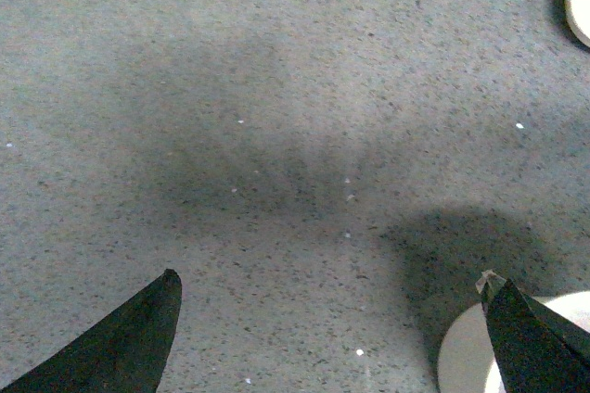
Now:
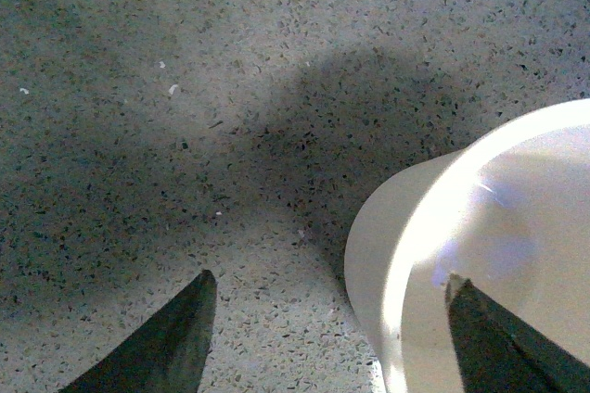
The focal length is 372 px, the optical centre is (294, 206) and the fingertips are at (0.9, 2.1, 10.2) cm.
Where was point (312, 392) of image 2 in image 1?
out of view
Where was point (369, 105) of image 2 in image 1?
[481, 245]
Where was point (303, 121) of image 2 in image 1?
[432, 243]
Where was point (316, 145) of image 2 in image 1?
[437, 261]
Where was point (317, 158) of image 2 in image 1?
[435, 271]
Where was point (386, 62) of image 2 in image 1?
[498, 220]
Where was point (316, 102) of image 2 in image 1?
[444, 233]
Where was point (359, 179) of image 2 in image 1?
[462, 294]
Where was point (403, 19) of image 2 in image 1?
[516, 194]
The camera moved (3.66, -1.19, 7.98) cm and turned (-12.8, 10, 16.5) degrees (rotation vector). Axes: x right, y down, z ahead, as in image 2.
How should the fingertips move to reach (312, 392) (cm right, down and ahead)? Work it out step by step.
Same point in image 1: out of view, so can't triangulate
Estimated depth: about 16.1 cm
Right of the camera = (x - centre x) * depth / focal length = (312 - 294) * 16.1 / 372 = 0.8 cm
Down from the camera = (y - centre y) * depth / focal length = (392 - 206) * 16.1 / 372 = 8.1 cm
From the fingertips = (right, down, depth) - fingertips = (0.8, 8.1, 16.1) - (0.9, 2.1, 10.2) = (-0.1, 6.0, 5.9) cm
Is that point where the fingertips would close? no
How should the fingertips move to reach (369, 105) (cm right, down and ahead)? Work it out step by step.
Same point in image 1: (481, 245)
Lens distortion: small
Corrected for the turn = (481, 245) rotated by (12.8, -10, -16.5) degrees = (400, 120)
Shift in x = 400 - 369 = 31 px
Pixels from centre = 400 - 294 = 106 px
Depth = (focal length * move right - pixels from centre * move ahead) / shift = (372 * 3.66 - 106 * 7.98) / 31 = (1361.52 - 845.88) / 31 = 515.64 / 31 = 16.6 cm
Right of the camera = (x - centre x) * depth / focal length = (369 - 294) * 16.6 / 372 = 3.3 cm
Down from the camera = (y - centre y) * depth / focal length = (105 - 206) * 16.6 / 372 = -4.5 cm
From the fingertips = (right, down, depth) - fingertips = (3.3, -4.5, 16.6) - (0.9, 2.1, 10.2) = (2.4, -6.6, 6.4) cm
Is that point where the fingertips would close? no
